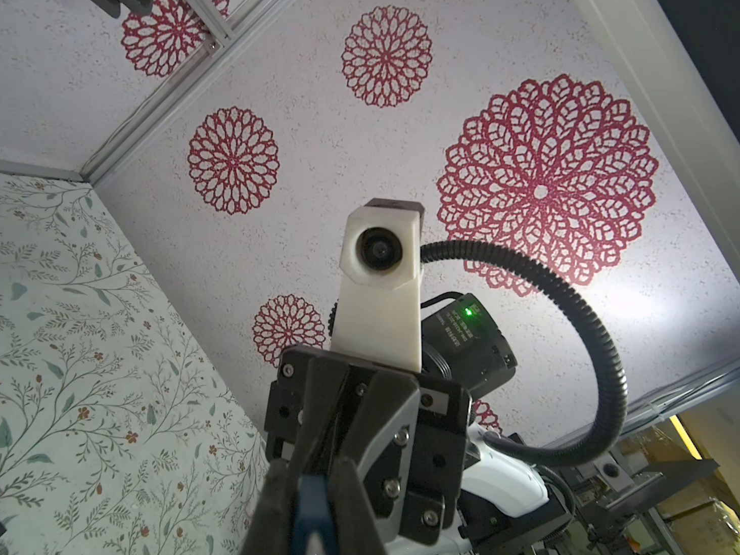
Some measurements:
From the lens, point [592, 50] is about 66.5 centimetres away.
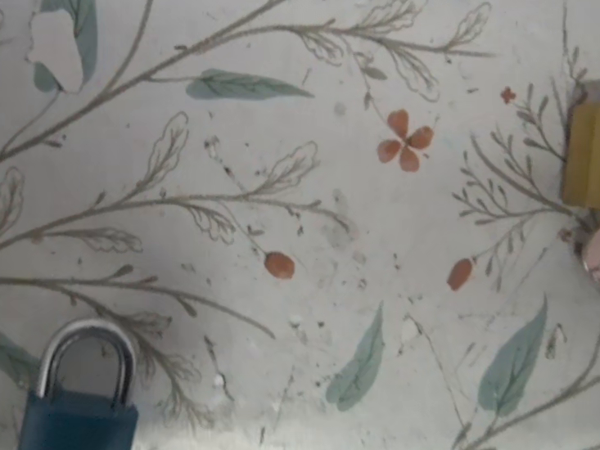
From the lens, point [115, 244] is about 11.8 centimetres away.
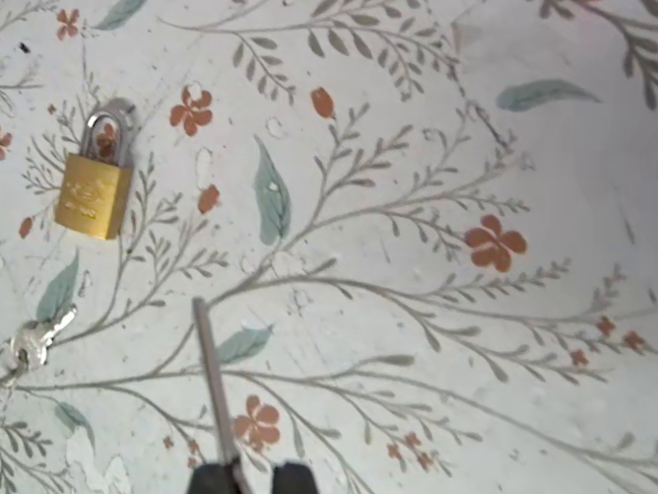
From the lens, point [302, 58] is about 20.4 centimetres away.
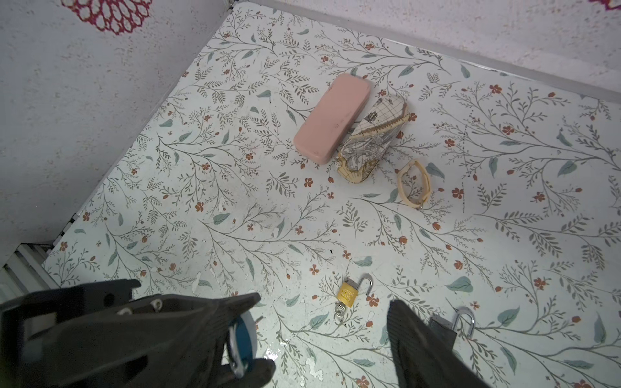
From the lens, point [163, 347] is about 9.4 centimetres away.
